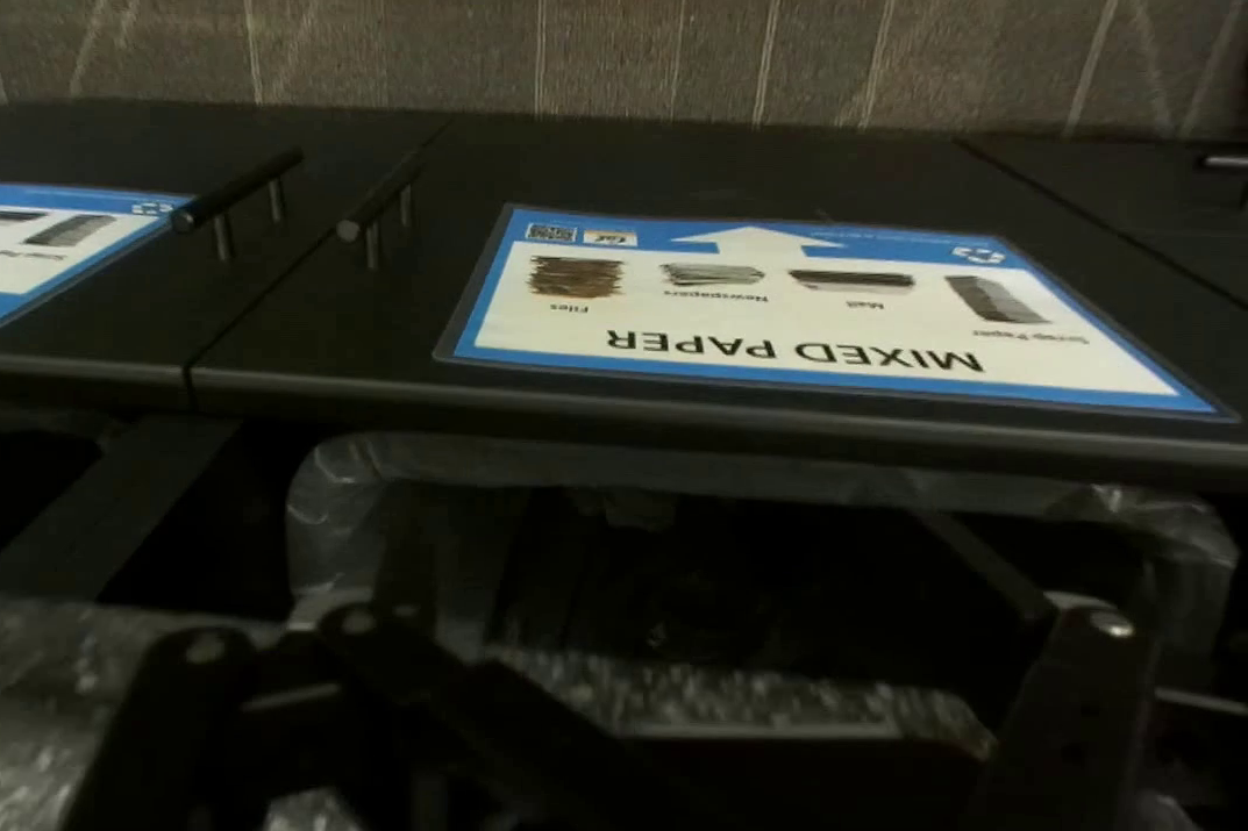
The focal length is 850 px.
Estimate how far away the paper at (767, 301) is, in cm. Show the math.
Real span ≈ 28.2 cm
Endpoints: (480, 281), (1108, 325)
Apparent span = √((1108 - 480)² + (325 - 281)²) = 630 px
Depth = focal length · real span / apparent span = 850 · 28.2 / 630 = 38.0 cm
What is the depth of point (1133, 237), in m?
0.502
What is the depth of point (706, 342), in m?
0.350
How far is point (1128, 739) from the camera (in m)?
0.087
